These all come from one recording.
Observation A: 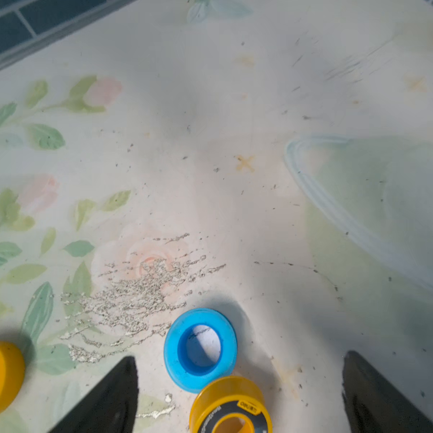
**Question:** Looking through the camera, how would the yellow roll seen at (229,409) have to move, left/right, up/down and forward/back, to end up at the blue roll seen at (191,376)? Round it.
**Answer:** Left: 3 cm, then up: 1 cm, then forward: 2 cm

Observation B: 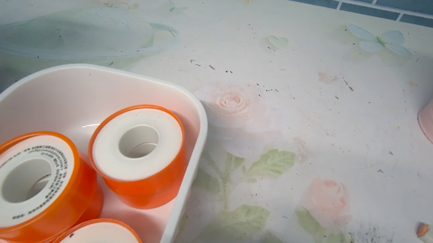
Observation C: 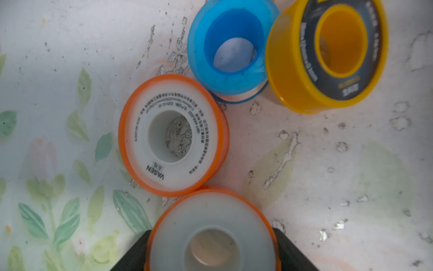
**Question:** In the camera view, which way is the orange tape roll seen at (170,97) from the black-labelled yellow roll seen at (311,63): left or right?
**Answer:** Left

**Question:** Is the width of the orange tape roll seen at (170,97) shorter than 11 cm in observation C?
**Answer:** Yes

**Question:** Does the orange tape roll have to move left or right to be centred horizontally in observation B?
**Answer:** Right

